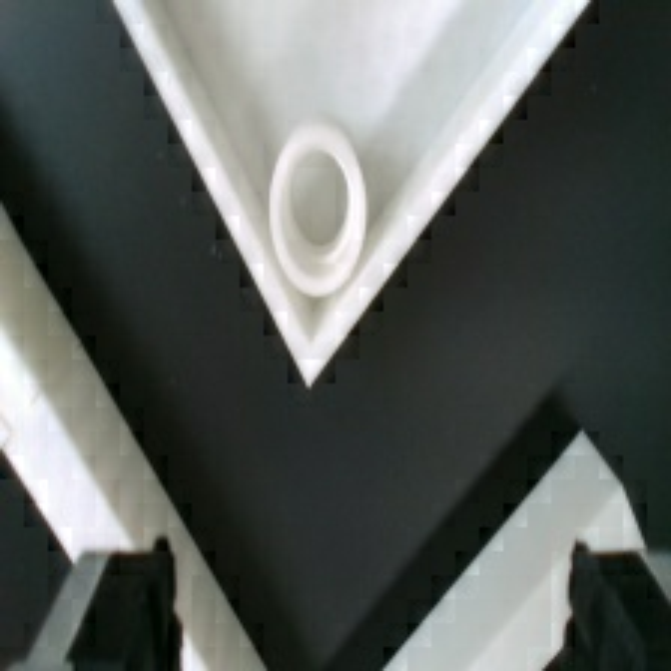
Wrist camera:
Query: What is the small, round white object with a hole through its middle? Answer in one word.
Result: Ring
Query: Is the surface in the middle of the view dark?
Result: Yes, the surface there is dark.
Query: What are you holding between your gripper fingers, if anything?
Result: Nothing is held between my gripper fingers.
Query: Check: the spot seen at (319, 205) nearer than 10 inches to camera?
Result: Yes.
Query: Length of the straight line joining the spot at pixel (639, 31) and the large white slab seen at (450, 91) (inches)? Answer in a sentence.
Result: The direct distance between the spot at pixel (639, 31) and the large white slab seen at (450, 91) works out to 2.9 inches.
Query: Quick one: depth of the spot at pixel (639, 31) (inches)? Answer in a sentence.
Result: The depth of the spot at pixel (639, 31) is 7.1 inches.
